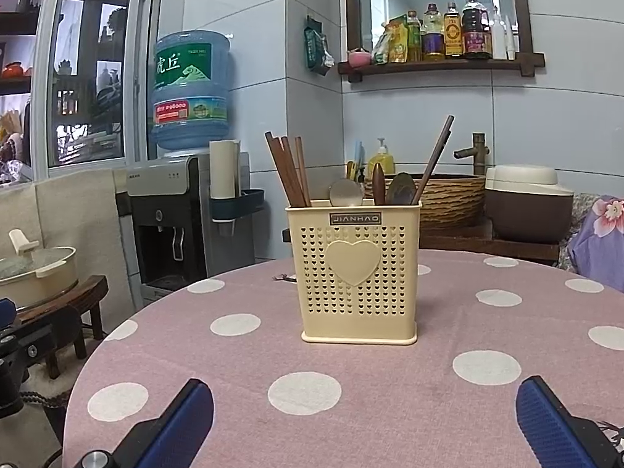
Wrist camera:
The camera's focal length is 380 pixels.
Does the holder surpass 5 cm in width? Write 1 for yes and 0 for no. -> 1
Given the tabletop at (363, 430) and the holder, return the one farther from the camera. Tell me briefly. -> The holder is deeper.
